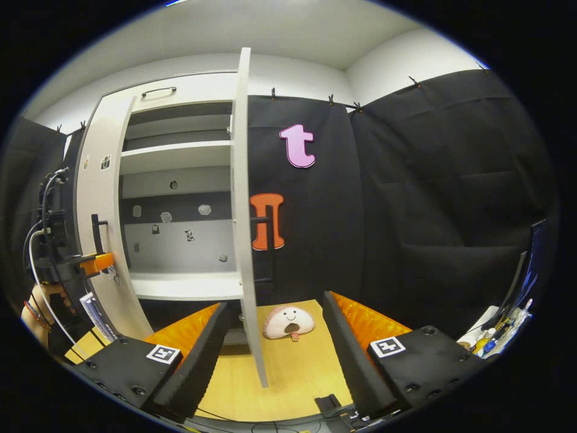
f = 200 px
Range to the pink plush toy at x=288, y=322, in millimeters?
346 mm.
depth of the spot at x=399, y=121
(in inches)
17 in.
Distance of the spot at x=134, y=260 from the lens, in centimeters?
33 cm.
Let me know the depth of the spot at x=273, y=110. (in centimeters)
47 cm.
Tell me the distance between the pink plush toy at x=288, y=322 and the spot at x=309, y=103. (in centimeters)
68 cm.
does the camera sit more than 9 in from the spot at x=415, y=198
Yes.
